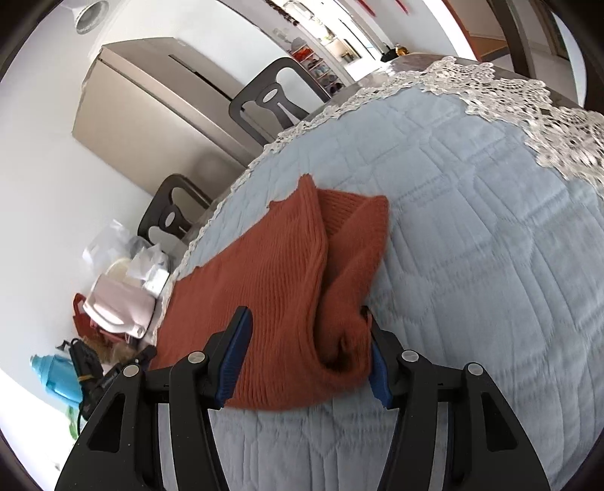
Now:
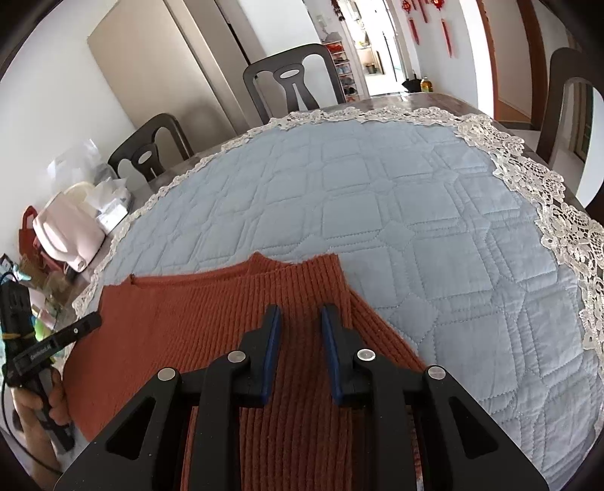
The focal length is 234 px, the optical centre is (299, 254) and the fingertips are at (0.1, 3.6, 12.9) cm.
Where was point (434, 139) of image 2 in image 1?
[403, 104]
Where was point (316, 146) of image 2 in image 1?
[304, 157]
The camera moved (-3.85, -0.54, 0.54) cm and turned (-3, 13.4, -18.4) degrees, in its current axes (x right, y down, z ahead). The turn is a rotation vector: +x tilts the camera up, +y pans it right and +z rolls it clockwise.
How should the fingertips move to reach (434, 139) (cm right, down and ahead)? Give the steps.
Match in image 1: (403, 104)
Lens distortion: large, but it mostly cancels out here
Corrected for the turn = (403, 104) rotated by (3, -13.4, 18.4) degrees = (386, 131)
Shift in x = 386 - 434 = -48 px
Pixels from centre = 386 - 299 = 87 px
Depth = (focal length * move right - pixels from centre * move ahead) / shift = (234 * (-3.85) - 87 * 0.54) / (-48) = (-900.9 - 46.98) / (-48) = -947.88 / (-48) = 19.7 cm
Right of the camera: about 14.4 cm
Down from the camera: about -12.2 cm
From the fingertips = (right, down, depth) - fingertips = (14.4, -12.2, 19.7) - (0.1, 3.6, 12.9) = (14.3, -15.8, 6.8) cm
Between the fingers? no
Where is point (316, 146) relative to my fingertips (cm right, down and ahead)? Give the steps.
Match in image 1: (304, 157)
Lens distortion: small
Corrected for the turn = (304, 157) rotated by (3, -13.4, 18.4) degrees = (283, 140)
Shift in x = 283 - 316 = -33 px
Pixels from centre = 283 - 299 = -16 px
Depth = (focal length * move right - pixels from centre * move ahead) / shift = (234 * (-3.85) - (-16) * 0.54) / (-33) = (-900.9 - (-8.64)) / (-33) = -892.26 / (-33) = 27.0 cm
Right of the camera: about 2.2 cm
Down from the camera: about -13.5 cm
From the fingertips = (right, down, depth) - fingertips = (2.2, -13.5, 27.0) - (0.1, 3.6, 12.9) = (2.1, -17.1, 14.1) cm
Between the fingers? no
